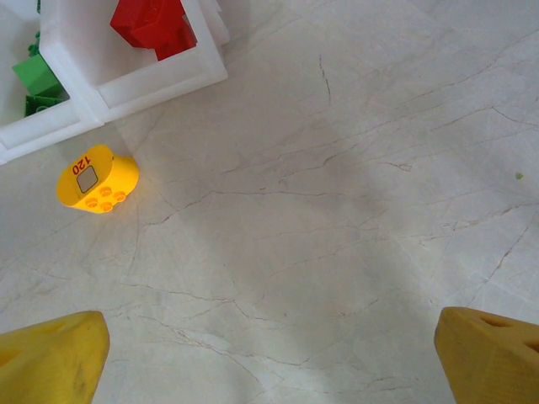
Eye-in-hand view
axial distance tip to the white bin at (x=111, y=79) - 226mm
axial distance tip to the green brick at (x=34, y=71) - 274mm
the white bin at (x=111, y=79) offset from gripper (L/R) - left: 133mm
side shift to align with the green brick at (x=34, y=71) - left: 228mm
